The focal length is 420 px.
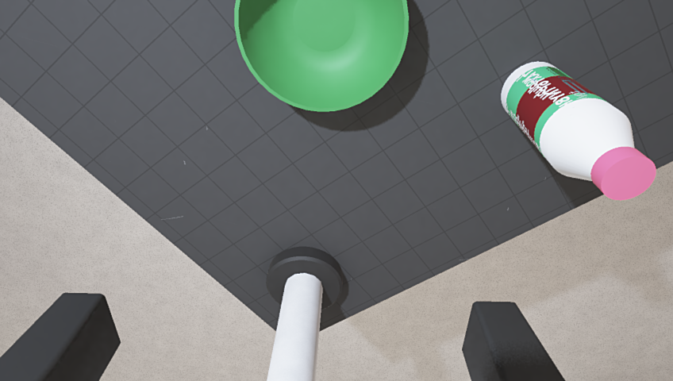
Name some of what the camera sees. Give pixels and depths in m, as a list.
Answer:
- bottle [577,130]: 0.273 m
- bowl [321,48]: 0.363 m

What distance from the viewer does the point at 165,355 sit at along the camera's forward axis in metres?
2.00

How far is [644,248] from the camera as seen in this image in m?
1.57

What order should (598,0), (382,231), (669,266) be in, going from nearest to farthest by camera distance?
1. (598,0)
2. (382,231)
3. (669,266)

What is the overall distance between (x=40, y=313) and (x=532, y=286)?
2.11 metres

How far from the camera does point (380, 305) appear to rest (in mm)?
1771

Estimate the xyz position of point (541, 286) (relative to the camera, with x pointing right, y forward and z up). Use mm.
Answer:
(822, 1685, -383)

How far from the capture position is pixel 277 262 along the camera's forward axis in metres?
0.48

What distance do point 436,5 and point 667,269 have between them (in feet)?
5.91

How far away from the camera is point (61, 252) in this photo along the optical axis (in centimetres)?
167.4

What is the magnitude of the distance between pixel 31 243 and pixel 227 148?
1662mm

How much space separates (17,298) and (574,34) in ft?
7.33

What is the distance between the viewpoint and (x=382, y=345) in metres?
1.91

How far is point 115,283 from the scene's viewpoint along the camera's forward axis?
175.5 centimetres

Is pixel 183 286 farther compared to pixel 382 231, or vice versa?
pixel 183 286

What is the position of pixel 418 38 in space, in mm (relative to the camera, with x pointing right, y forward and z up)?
(70, 360, 130)

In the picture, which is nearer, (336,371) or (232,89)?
(232,89)

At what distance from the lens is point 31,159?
1453 millimetres
